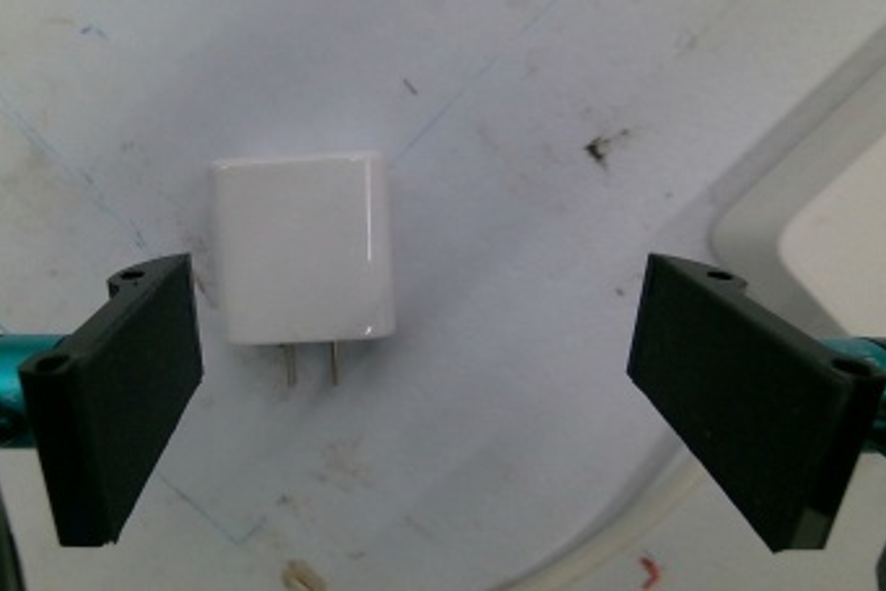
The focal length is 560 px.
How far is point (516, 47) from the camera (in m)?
0.164
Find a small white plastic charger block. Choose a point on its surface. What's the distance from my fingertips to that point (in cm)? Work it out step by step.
Where the fingertips would meet: at (413, 317), depth ~ 11.4 cm
Small white plastic charger block: at (301, 206), depth ~ 14.6 cm
Ahead = object depth - fingertip depth = 14.6 - 11.4 = 3.2 cm
Right of the fingertips ~ -2.6 cm
Down from the fingertips ~ -2.7 cm
Distance = sqrt(ahead**2 + right**2 + down**2) = sqrt(3.2**2 + (-2.6)**2 + (-2.7)**2) = 4.9 cm
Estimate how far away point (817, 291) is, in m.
0.138
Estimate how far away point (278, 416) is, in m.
0.176
